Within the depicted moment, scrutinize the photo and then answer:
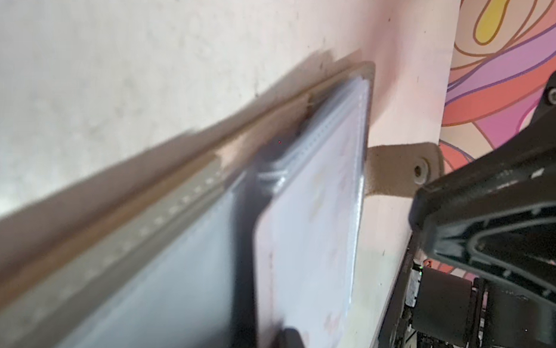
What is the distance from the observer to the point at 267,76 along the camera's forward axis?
8.4 centimetres

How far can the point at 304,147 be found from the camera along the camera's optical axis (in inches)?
3.65

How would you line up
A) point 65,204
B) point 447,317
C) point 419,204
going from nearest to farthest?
point 65,204 → point 419,204 → point 447,317

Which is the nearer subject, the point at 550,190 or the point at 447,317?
the point at 550,190

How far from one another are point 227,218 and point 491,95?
0.653 metres

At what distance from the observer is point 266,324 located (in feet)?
0.308

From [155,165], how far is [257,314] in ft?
0.139

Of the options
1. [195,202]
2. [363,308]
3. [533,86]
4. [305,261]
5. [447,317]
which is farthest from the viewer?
[533,86]

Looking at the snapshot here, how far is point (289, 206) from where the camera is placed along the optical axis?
0.091 meters

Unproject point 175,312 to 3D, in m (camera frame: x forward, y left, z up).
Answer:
(0.070, 0.017, -0.021)

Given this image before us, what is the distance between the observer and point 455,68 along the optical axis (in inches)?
24.82

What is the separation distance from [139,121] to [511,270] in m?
0.134

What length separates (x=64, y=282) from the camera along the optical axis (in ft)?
0.165

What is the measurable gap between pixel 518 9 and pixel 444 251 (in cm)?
56.9

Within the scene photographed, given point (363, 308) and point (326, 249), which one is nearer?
point (326, 249)

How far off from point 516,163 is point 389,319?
265 millimetres

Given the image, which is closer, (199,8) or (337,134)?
(199,8)

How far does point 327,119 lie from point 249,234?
37 mm

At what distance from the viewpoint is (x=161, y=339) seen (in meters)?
0.068

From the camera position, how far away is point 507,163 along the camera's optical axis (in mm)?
139

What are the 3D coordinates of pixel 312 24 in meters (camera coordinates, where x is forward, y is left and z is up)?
(0.100, -0.009, 0.036)

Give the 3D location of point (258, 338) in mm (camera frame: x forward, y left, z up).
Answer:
(92, 4, -33)

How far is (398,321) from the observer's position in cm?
38.9
